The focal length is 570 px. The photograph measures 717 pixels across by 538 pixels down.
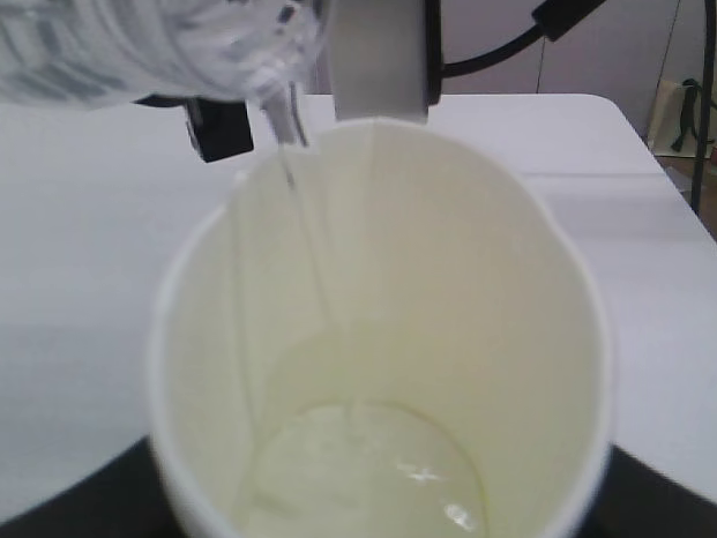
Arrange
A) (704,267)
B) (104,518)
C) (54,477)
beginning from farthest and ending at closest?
(704,267)
(54,477)
(104,518)

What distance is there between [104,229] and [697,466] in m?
0.33

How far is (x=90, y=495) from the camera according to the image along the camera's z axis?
0.07 meters

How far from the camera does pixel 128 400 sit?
0.793ft

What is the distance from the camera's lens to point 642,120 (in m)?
1.82

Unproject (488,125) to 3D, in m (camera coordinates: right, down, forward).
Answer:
(0.106, -0.117, 0.458)

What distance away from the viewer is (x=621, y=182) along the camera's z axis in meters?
0.37

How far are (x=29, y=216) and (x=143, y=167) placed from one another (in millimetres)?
85

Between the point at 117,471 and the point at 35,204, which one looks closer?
the point at 117,471

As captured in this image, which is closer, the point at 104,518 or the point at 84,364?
the point at 104,518

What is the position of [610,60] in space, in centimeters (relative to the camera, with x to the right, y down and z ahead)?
(76.1, -63.0, 170.5)

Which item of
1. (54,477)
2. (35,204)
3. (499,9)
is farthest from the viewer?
(499,9)

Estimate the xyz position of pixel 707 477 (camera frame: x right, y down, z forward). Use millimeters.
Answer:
(121, 72, 201)

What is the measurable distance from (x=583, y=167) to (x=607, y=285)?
13.5 cm

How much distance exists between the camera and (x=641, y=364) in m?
0.24

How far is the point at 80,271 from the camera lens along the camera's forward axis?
0.32m

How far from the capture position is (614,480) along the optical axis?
74 mm

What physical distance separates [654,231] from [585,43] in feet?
5.17

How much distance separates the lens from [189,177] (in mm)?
406

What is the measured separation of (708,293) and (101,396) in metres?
0.28

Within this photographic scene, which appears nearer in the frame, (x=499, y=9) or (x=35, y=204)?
(x=35, y=204)

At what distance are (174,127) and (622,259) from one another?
1.195ft

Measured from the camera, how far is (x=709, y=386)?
0.23m
